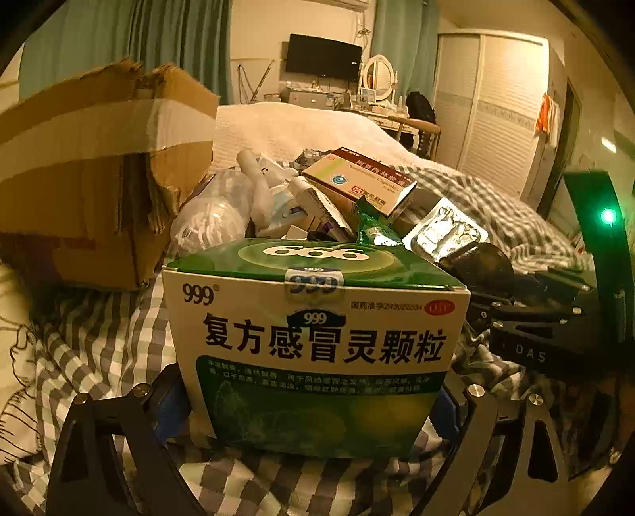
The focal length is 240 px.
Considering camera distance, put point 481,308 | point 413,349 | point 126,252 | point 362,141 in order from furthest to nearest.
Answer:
point 362,141
point 481,308
point 126,252
point 413,349

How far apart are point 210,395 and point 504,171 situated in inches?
91.54

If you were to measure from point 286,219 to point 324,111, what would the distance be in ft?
1.84

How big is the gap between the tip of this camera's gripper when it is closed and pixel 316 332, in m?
0.07

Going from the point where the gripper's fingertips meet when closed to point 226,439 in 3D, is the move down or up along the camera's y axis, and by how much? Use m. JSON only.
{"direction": "down", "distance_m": 0.037}

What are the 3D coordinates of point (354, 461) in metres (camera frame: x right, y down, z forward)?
(0.021, 0.088, 0.088)

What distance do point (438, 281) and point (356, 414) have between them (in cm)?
5.1

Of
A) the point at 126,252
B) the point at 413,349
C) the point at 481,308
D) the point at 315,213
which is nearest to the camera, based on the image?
the point at 413,349

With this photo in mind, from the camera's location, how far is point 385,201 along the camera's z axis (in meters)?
0.22

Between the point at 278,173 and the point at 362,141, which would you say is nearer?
the point at 278,173

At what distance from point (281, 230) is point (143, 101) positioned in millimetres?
154

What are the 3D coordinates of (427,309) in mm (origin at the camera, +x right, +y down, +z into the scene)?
(32, 10, 60)

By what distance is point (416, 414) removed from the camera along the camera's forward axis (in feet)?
0.23

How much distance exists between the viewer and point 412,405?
0.07 meters

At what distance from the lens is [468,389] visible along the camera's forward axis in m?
0.07

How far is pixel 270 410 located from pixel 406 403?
0.152ft

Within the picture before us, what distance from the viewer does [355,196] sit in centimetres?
22.4

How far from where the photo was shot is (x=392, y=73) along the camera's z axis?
1.71 m

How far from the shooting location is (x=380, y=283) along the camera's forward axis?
6.0 centimetres

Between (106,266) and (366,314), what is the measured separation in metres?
0.14

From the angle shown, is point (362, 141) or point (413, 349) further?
point (362, 141)

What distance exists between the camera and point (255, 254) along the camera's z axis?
0.09 metres

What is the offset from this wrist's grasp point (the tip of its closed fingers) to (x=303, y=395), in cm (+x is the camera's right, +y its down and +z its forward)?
(-0.2, 0.4, -6.0)

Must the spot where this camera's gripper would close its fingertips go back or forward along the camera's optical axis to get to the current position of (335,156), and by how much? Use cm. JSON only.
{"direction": "forward", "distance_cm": 12.6}

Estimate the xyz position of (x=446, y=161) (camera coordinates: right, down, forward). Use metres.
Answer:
(1.417, -1.150, 2.062)

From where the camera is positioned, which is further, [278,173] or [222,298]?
[278,173]

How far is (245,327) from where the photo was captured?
0.07 metres
